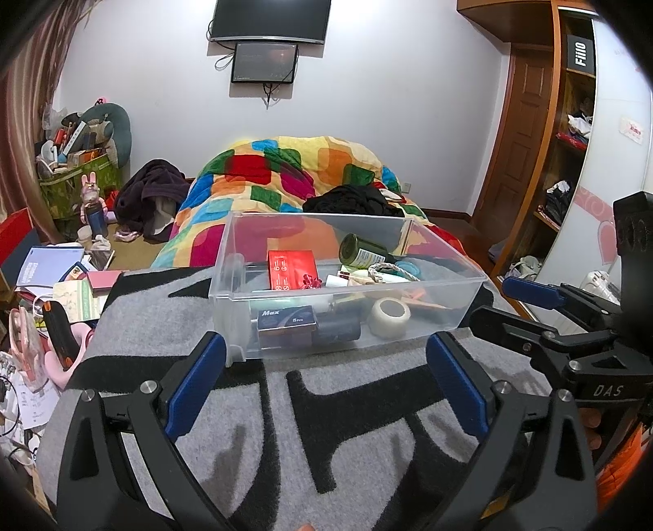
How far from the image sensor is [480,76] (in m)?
1.459

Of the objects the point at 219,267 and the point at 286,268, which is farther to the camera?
the point at 286,268

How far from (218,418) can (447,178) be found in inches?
97.22

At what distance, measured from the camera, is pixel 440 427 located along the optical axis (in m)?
0.152

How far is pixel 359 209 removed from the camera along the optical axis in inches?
30.22

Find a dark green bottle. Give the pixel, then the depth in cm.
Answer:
[363,254], 30.6 cm

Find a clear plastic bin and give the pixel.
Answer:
(229,262)

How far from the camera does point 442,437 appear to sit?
14.4cm

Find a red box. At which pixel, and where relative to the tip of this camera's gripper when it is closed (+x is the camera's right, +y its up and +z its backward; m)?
[291,270], offset (-0.040, 0.027, -0.151)

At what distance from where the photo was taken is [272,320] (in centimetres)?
17.4

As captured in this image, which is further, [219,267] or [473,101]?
[473,101]

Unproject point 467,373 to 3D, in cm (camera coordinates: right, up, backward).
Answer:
(4.7, -3.6, -6.8)

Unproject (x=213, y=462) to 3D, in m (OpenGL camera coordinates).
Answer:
(-0.074, -0.130, -0.113)

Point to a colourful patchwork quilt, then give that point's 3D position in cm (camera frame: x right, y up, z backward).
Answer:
[286,172], at (-14.3, 32.0, -83.2)

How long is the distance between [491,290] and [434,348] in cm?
33.1

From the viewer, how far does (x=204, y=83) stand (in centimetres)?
118.4

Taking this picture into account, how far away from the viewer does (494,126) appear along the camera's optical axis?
5.742 ft

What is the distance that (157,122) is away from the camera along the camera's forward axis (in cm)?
122.4

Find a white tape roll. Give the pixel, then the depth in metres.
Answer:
[390, 317], 0.208 metres

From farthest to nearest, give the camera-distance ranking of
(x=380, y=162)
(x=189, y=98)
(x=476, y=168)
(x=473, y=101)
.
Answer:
(x=476, y=168) → (x=473, y=101) → (x=189, y=98) → (x=380, y=162)

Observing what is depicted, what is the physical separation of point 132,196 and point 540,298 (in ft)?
3.535

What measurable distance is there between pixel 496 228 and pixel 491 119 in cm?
108.2
